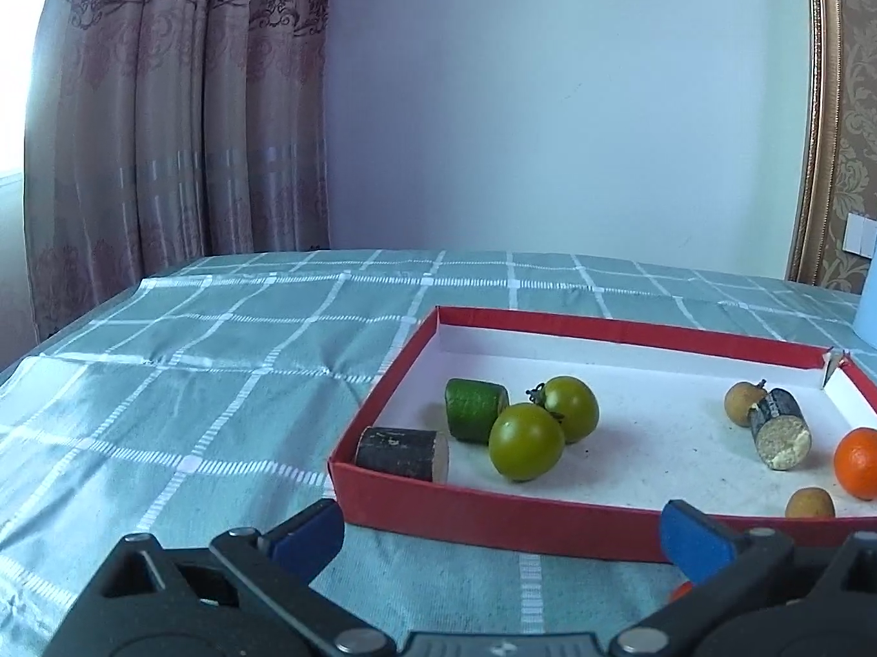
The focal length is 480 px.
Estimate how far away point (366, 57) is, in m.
1.018
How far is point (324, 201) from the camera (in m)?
1.226
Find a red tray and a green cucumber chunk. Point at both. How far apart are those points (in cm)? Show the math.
Red tray: pixel (491, 514), depth ≈ 17.7 cm
Green cucumber chunk: pixel (476, 409), depth ≈ 23.9 cm
Offset across the image ≈ 3.8 cm
Depth offset = 23.9 − 17.7 = 6.2 cm
Distance = √(offset across the image² + depth offset²) = √(3.8² + 6.2²) = 7.3 cm
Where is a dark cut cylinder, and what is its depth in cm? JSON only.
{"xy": [781, 430], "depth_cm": 23.5}
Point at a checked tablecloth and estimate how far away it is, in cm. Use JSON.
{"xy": [194, 391], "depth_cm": 27.9}
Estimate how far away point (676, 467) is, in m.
0.240
